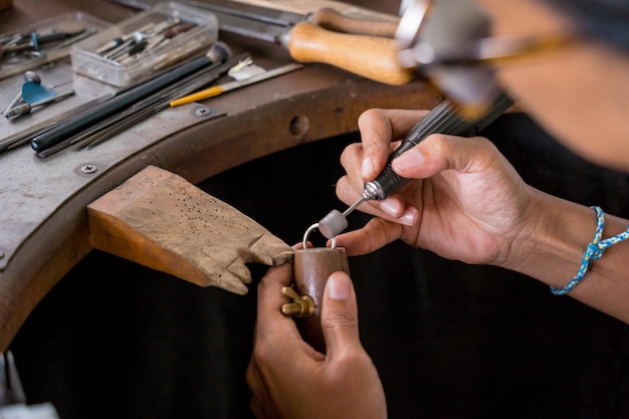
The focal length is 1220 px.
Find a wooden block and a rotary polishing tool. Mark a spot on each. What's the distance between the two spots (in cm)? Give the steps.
Wooden block: at (182, 232), depth ~ 66.8 cm
Rotary polishing tool: at (421, 130), depth ~ 70.4 cm
Difference in the image plane ~ 14.7 cm
Depth difference = 70.4 - 66.8 = 3.6 cm
Distance = sqrt(difference in the image plane**2 + depth difference**2) = sqrt(14.7**2 + 3.6**2) = 15.1 cm
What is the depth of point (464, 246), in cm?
77.6
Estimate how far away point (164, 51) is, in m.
0.822
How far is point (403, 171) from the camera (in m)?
0.687
